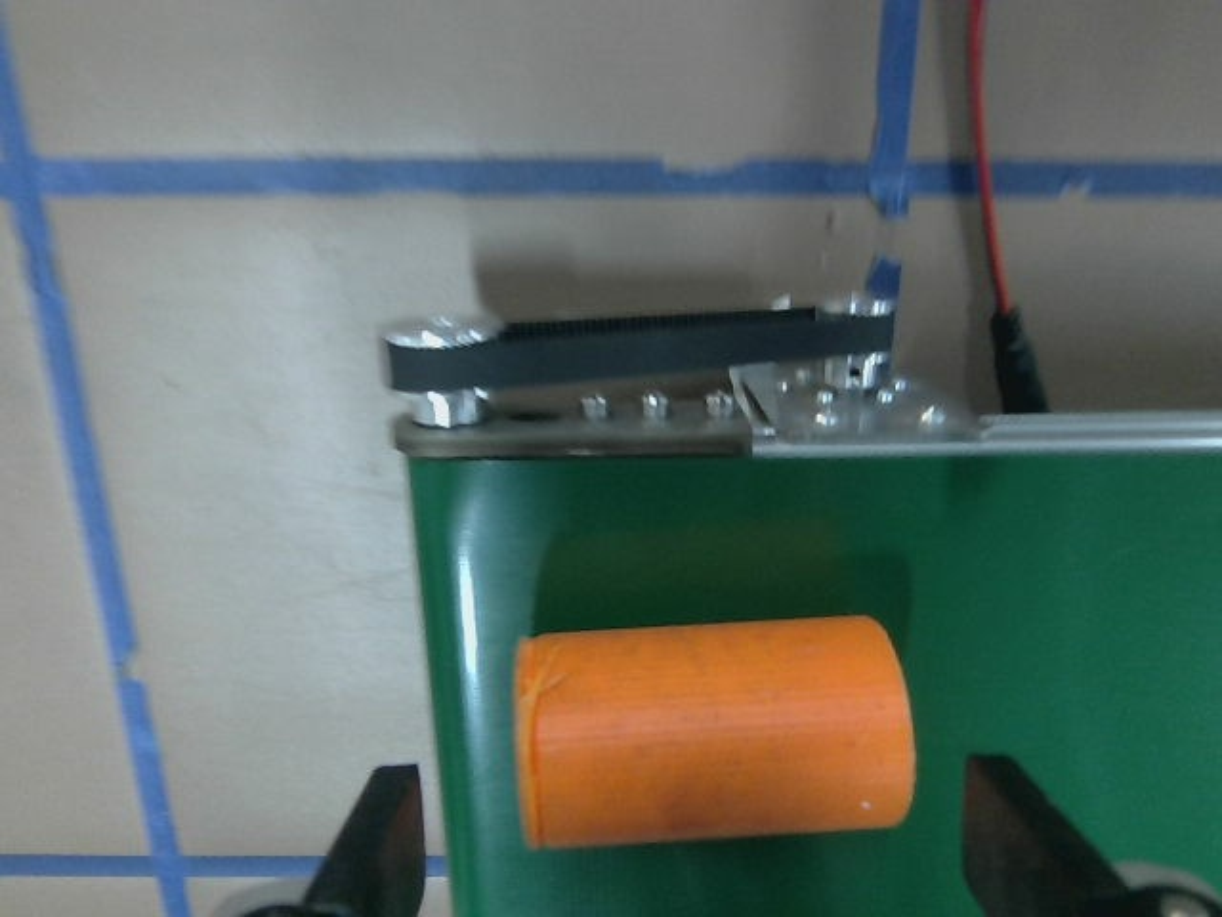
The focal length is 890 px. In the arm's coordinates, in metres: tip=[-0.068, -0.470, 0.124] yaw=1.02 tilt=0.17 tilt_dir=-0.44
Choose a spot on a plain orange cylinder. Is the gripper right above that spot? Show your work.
Plain orange cylinder: pixel (718, 725)
Spot straight below the gripper: (673, 698)
Gap right in the image ≈ 0.009 m
Gap up in the image ≈ -0.005 m
Image right, in the arm's axes = (cos(yaw), sin(yaw)) = (cos(1.02), sin(1.02)) = (0.523, 0.852)
Image up, in the arm's axes = (-sin(yaw), cos(yaw)) = (-0.852, 0.523)
Move = gap right × image right + gap up × image up = 0.009 × (0.523, 0.852) + (-0.005) × (-0.852, 0.523) = (0.009, 0.005) m
Goal = tip + move = (-0.068, -0.470) + (0.009, 0.005) = (-0.059, -0.465) m
Length of the move = √(0.009² + 0.005²) = 0.010 m
Lined up (within 0.02 m)? 0.010 < 0.02, so yes
